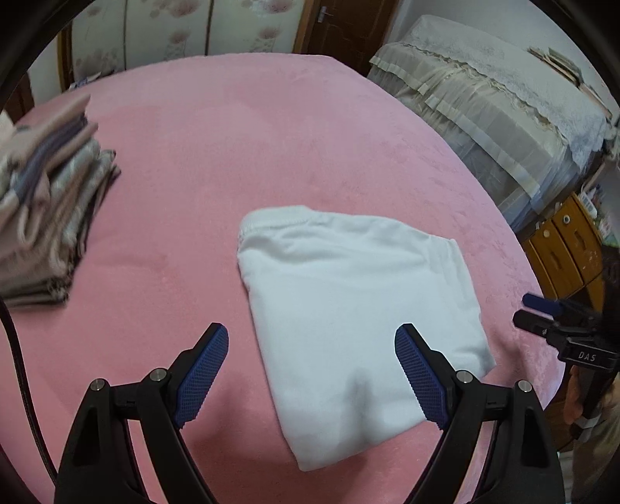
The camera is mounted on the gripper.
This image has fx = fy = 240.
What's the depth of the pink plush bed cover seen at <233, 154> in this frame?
Approx. 345 mm.
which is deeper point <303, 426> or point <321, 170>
Point <321, 170>.
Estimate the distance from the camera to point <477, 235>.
Approx. 348 mm.
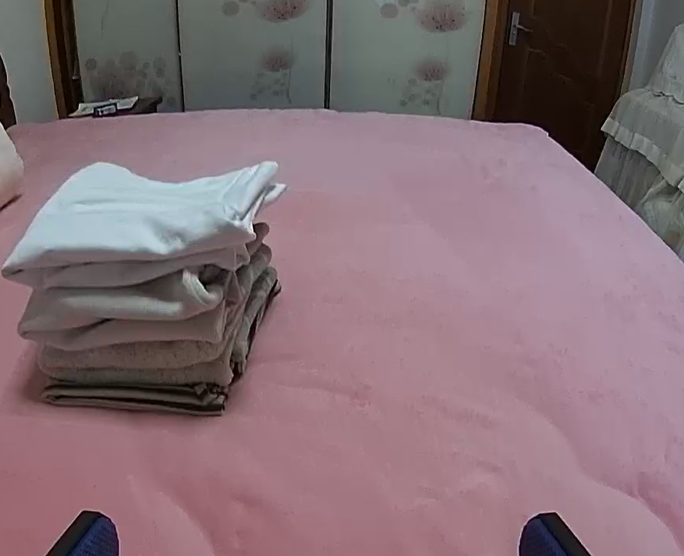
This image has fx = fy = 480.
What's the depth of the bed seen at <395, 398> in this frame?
Approx. 472 mm.
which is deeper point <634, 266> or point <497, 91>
Point <497, 91>.
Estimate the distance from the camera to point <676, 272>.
Approx. 777 mm.
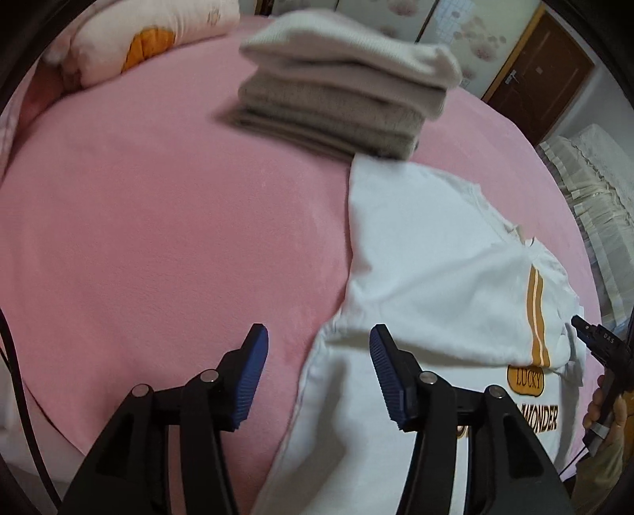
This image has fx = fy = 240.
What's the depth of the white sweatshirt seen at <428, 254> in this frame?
Approx. 202 mm.
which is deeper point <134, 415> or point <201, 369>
Point <201, 369>.
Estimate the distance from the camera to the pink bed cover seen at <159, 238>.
Approx. 155 mm.
